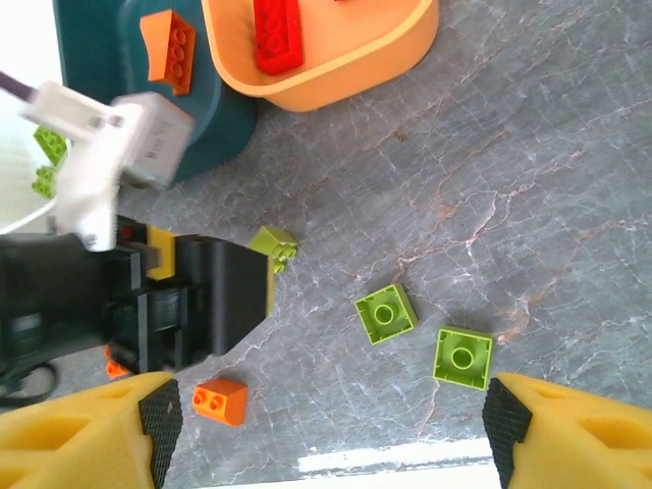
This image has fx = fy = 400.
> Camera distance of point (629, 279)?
around 23cm
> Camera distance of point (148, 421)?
around 8cm
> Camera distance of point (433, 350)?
around 27cm
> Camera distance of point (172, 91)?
around 38cm
